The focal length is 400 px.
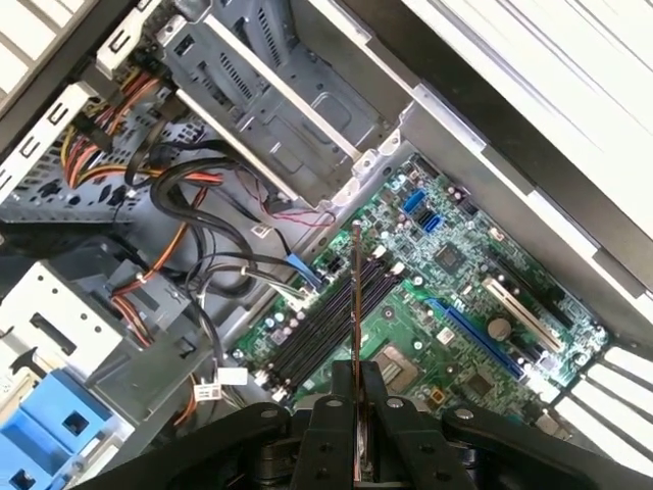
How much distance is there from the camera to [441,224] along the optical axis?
1.146 ft

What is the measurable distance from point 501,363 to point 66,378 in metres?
0.33

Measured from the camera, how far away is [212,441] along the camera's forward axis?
95mm

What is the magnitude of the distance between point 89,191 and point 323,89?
0.682 ft

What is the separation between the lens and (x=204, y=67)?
25.1 centimetres

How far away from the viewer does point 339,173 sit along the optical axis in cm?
36.0

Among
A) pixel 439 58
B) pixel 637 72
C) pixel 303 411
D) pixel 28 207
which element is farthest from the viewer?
pixel 637 72

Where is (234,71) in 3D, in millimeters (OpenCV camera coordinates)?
(-66, -125, 283)

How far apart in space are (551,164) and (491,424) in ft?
0.45

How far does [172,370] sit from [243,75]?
0.22 meters

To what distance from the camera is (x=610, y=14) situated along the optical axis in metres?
0.35

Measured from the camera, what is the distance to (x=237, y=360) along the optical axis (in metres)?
0.36

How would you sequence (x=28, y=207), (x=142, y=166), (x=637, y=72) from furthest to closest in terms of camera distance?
(x=637, y=72)
(x=142, y=166)
(x=28, y=207)

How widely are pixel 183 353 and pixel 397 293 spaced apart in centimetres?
18.4

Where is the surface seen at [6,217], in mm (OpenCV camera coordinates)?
(-175, -17, 218)

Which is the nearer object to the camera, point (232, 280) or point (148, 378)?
point (148, 378)

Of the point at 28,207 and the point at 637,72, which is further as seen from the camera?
the point at 637,72

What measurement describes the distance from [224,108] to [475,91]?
20.0cm

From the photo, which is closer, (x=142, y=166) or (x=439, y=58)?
(x=439, y=58)

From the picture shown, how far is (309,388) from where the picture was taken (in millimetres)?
364

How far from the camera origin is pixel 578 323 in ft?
1.17

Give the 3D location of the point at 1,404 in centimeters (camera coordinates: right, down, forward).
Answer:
(-17.7, 8.5, 21.7)

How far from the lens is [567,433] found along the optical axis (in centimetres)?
32.5
